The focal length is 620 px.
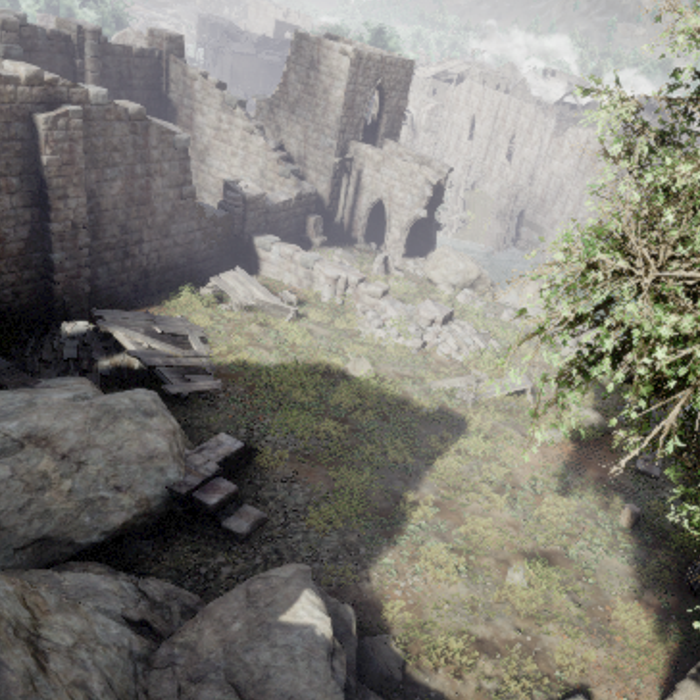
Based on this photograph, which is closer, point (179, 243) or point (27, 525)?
point (27, 525)

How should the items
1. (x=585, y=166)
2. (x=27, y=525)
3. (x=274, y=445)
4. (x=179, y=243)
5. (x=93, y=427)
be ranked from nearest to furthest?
(x=27, y=525), (x=93, y=427), (x=274, y=445), (x=179, y=243), (x=585, y=166)

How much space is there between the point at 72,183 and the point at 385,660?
1713 cm

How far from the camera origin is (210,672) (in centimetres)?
912

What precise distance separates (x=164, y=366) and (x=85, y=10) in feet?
217

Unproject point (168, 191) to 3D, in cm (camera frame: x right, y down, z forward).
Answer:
(-649, -572, 2494)

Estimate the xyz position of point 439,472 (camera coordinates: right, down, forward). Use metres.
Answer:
(2.54, 3.42, 16.60)

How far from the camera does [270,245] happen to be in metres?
28.8

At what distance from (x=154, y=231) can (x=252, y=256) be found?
539 cm

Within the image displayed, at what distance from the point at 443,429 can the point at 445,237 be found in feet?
134

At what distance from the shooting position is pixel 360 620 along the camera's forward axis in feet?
39.4

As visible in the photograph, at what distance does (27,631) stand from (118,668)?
1290 mm

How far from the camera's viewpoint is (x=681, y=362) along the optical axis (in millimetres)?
4888

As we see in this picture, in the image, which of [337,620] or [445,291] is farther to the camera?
[445,291]

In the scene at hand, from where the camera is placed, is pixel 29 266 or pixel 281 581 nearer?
pixel 281 581

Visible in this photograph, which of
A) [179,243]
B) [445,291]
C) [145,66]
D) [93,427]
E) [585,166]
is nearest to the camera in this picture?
[93,427]

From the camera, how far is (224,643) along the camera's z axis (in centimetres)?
965

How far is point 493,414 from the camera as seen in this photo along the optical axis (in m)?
20.1

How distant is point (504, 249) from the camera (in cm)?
5518

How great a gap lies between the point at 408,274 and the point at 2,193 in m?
19.0

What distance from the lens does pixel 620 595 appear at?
1314cm

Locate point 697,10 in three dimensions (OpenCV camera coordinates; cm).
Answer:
(381, -367, 662)

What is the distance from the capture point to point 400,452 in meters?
17.3
